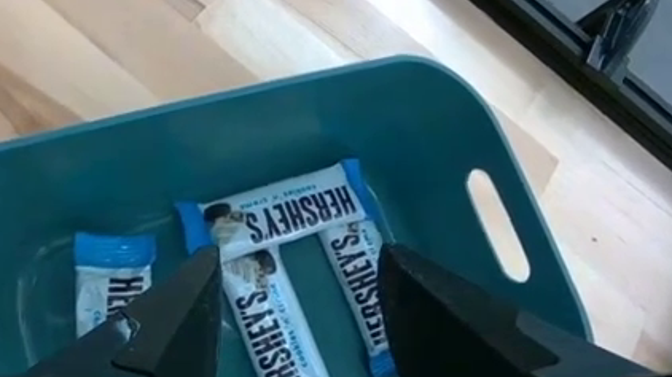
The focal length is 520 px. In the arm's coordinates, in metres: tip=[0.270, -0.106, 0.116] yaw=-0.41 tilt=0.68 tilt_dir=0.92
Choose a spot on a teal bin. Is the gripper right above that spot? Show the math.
Teal bin: pixel (96, 177)
Where the gripper would land: (235, 309)
Error right in the image ≈ -0.056 m
Error up in the image ≈ 0.042 m
Image right, in the arm's axes = (cos(yaw), sin(yaw)) = (cos(-0.41), sin(-0.41)) = (0.917, -0.399)
Image up, in the arm's axes = (-sin(yaw), cos(yaw)) = (0.399, 0.917)
Move = error right × image right + error up × image up = -0.056 × (0.917, -0.399) + 0.042 × (0.399, 0.917) = (-0.035, 0.061) m
Goal = tip + move = (0.270, -0.106) + (-0.035, 0.061) = (0.235, -0.045) m
Length of the move = √((-0.035)² + 0.061²) = 0.070 m
Lined up (within 0.02 m)? 0.070 ≥ 0.02, so no
